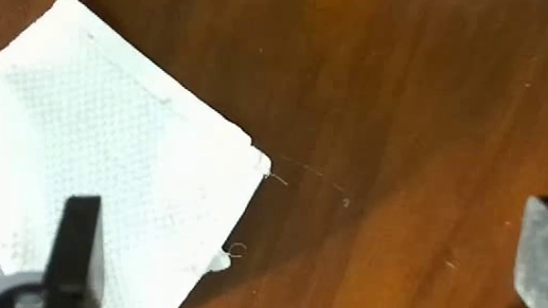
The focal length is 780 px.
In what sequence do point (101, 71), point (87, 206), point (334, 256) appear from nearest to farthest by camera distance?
1. point (87, 206)
2. point (101, 71)
3. point (334, 256)

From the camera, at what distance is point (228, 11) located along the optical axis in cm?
38.8

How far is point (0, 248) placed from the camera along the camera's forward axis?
0.359m

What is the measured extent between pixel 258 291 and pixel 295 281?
20 mm

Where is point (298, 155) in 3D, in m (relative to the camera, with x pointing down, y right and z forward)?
(0.000, 0.012, 0.401)

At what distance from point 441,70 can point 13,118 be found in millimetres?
209

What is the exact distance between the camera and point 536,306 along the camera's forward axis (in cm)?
16.5

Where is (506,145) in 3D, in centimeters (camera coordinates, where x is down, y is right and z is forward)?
(-0.4, 11.1, 39.6)

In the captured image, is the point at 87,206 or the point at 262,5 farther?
the point at 262,5

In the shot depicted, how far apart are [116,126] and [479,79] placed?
179mm

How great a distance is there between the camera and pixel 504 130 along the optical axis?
39.5 cm

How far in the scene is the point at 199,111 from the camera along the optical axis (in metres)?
0.392

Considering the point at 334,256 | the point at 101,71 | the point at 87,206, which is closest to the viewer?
the point at 87,206

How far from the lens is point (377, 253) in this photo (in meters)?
0.409

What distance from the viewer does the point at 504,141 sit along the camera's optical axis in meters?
0.396

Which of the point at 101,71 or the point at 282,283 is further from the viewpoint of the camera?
the point at 282,283

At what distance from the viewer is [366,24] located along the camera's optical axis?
0.387 metres

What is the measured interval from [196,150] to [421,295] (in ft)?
0.449

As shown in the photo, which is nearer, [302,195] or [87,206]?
[87,206]

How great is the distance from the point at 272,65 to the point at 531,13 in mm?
122

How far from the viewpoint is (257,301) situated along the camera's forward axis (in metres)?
0.417

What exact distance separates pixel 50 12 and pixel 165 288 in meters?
0.149

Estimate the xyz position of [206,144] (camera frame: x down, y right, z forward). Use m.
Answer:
(-0.005, -0.034, 0.390)
